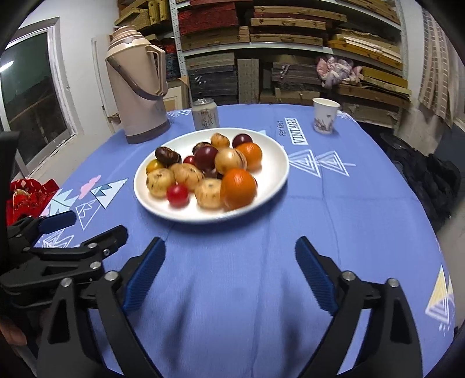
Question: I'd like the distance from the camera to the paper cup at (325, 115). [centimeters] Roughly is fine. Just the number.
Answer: 37

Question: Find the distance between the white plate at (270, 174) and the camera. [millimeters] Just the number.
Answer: 283

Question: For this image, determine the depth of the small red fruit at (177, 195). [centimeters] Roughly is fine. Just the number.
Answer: 24

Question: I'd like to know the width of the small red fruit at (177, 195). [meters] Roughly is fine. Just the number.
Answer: 0.03

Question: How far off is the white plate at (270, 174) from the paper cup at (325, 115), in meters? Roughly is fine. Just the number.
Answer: 0.25

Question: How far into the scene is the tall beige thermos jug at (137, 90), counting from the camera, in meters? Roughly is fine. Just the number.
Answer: 0.37

